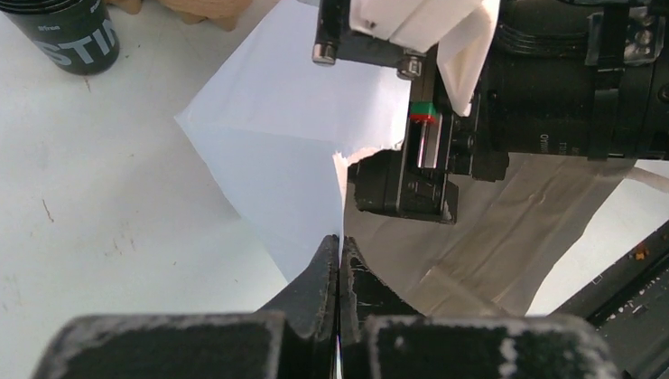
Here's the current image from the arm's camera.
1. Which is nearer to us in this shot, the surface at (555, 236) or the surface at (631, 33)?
the surface at (631, 33)
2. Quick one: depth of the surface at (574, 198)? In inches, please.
15.7 inches
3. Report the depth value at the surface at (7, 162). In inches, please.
14.2 inches
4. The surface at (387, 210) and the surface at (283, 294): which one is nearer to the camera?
the surface at (283, 294)
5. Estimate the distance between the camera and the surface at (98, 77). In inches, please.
16.1 inches
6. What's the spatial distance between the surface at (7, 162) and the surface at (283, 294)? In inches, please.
15.7 inches
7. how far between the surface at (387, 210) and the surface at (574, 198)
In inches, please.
14.3 inches
